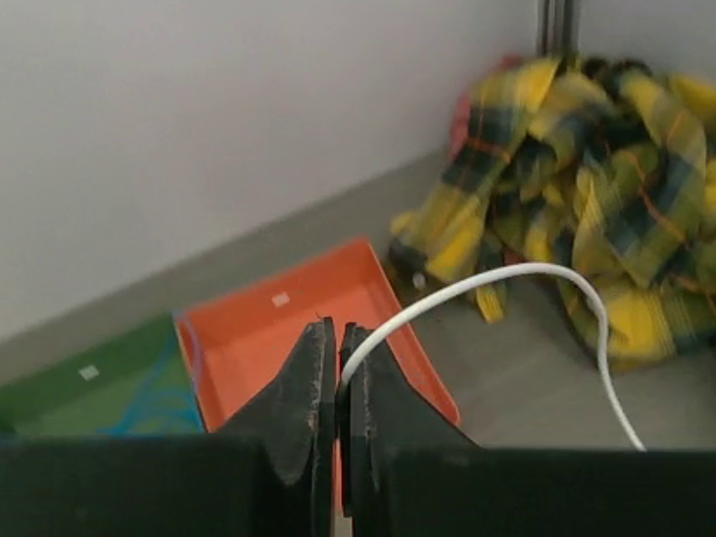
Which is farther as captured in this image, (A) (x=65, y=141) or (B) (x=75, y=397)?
(B) (x=75, y=397)

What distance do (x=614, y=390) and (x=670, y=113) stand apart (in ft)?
0.74

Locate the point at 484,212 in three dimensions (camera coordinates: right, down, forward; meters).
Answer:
(0.102, -0.045, 0.547)

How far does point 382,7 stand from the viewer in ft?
1.94

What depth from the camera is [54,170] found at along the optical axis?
0.58m

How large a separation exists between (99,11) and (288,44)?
15.5cm

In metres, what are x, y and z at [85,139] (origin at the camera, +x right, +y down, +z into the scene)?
(-0.230, -0.109, 0.572)

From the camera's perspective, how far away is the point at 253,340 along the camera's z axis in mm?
639

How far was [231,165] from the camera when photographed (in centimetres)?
65.2

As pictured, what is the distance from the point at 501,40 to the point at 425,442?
25.56 inches

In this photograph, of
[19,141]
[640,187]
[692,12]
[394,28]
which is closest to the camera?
[640,187]

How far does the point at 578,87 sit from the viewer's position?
52.8 cm

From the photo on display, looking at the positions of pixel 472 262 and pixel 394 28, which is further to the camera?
pixel 394 28

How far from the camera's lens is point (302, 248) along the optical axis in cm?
69.7

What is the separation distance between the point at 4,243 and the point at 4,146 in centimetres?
10.7

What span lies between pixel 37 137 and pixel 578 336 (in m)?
0.48

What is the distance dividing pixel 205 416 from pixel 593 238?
329mm

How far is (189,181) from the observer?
25.44 inches

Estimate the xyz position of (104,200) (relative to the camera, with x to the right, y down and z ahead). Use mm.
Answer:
(-233, -63, 624)

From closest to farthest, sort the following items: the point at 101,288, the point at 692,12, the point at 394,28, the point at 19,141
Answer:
the point at 692,12, the point at 19,141, the point at 394,28, the point at 101,288

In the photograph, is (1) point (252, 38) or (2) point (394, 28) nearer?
(1) point (252, 38)

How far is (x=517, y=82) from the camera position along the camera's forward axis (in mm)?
543

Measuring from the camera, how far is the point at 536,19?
2.182 feet
